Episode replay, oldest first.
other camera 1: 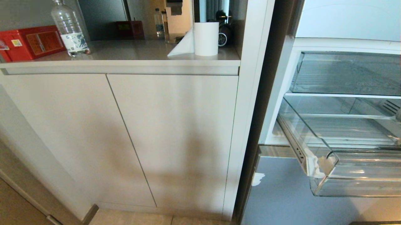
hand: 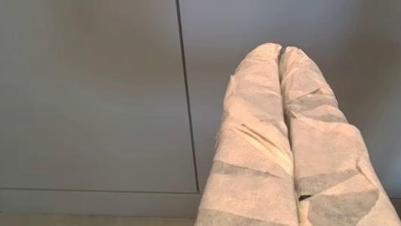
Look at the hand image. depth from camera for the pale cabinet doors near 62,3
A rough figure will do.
66 cm.
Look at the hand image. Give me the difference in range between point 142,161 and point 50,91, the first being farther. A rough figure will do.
15 cm.
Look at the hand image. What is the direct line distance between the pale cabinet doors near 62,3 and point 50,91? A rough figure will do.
19 cm.
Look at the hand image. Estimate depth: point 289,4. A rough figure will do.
64 cm.
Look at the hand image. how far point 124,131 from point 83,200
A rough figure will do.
28 cm.
